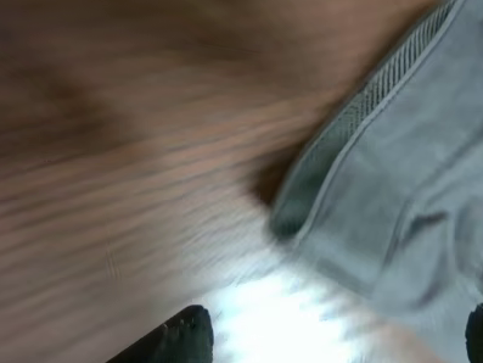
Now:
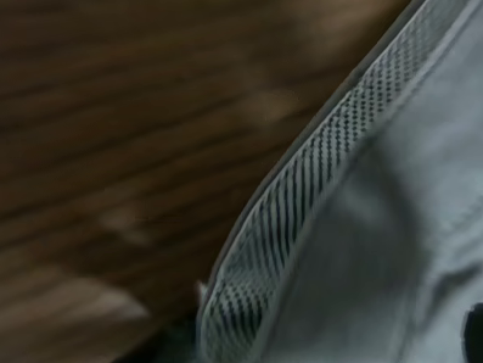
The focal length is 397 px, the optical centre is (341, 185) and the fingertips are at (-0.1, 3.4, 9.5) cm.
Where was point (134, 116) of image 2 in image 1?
[238, 101]
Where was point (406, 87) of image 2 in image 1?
[394, 93]
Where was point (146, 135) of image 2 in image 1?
[243, 112]
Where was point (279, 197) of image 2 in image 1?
[316, 155]
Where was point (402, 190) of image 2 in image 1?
[391, 159]
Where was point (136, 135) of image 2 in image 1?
[238, 112]
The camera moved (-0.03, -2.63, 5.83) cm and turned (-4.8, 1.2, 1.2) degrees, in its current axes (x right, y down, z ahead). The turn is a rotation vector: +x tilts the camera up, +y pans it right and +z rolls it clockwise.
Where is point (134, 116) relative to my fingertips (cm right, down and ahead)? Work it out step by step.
Match in image 1: (238, 101)
Lens distortion: small
Without the rotation = (238, 101) rotated by (4.8, -1.2, -1.2) degrees = (225, 67)
Shift in x = 225 − 134 = 91 px
Pixels from centre = 225 − 341 = -116 px
Depth = (focal length × move right − pixels from centre × move ahead) / shift = (397 × (-0.03) − (-116) × 5.83) / 91 = (-11.91 − (-676.28)) / 91 = 664.37 / 91 = 7.3 cm
Right of the camera = (x − centre x) × depth / focal length = (134 − 341) × 7.3 / 397 = -3.8 cm
Down from the camera = (y − centre y) × depth / focal length = (116 − 185) × 7.3 / 397 = -1.3 cm
Offset = (right, down, depth) − fingertips = (-3.8, -1.3, 7.3) − (-0.1, 3.4, 9.5) = (-3.7, -4.7, -2.2) cm
Would the fingertips close on that exact spot? no
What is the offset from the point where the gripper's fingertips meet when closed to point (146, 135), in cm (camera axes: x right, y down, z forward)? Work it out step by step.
Match in image 1: (243, 112)
Lens distortion: small
Without the rotation = (243, 112) rotated by (4.8, -1.2, -1.2) degrees = (230, 79)
Shift in x = 230 − 146 = 84 px
Pixels from centre = 230 − 341 = -111 px
Depth = (focal length × move right − pixels from centre × move ahead) / shift = (397 × (-0.03) − (-111) × 5.83) / 84 = (-11.91 − (-647.13)) / 84 = 635.22 / 84 = 7.6 cm
Right of the camera = (x − centre x) × depth / focal length = (146 − 341) × 7.6 / 397 = -3.7 cm
Down from the camera = (y − centre y) × depth / focal length = (135 − 185) × 7.6 / 397 = -1.0 cm
Offset = (right, down, depth) − fingertips = (-3.7, -1.0, 7.6) − (-0.1, 3.4, 9.5) = (-3.6, -4.4, -1.9) cm
Would the fingertips close on that exact spot? no
